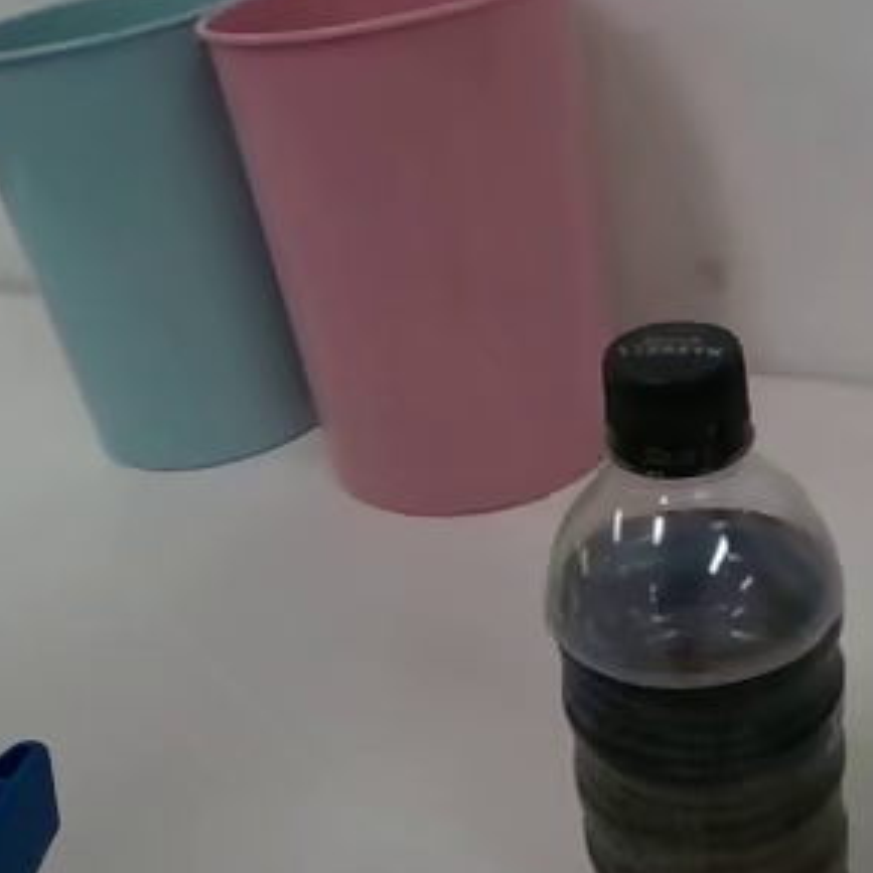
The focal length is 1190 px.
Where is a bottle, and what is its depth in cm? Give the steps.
Position in the image: (708, 753)
Edges: (564, 674), (845, 668)
Span in pixels = √((845 − 564)² + (674 − 668)²) = 281 px
True span ≈ 6.5 cm
Distance from the camera = focal length × true span / span in pixels = 1190 × 6.5 / 281 = 27.5 cm
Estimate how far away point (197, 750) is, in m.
0.433
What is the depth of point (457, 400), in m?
0.510
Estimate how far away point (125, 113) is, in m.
0.526
